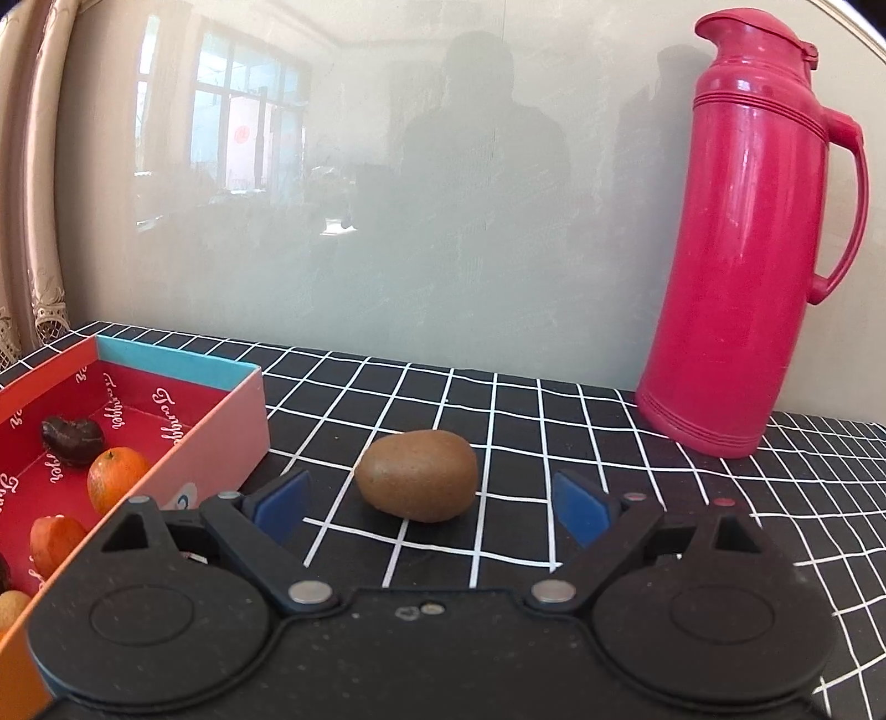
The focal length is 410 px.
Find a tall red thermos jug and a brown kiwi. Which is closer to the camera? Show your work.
Tall red thermos jug: at (742, 238), depth: about 22.5 cm
Brown kiwi: at (417, 475), depth: about 18.2 cm
Depths: 18.2 < 22.5
Closer to the camera: brown kiwi
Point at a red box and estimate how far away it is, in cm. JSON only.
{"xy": [222, 427], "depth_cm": 18.5}
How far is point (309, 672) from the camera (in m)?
0.040
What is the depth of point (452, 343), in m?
0.411
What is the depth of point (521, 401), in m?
0.332
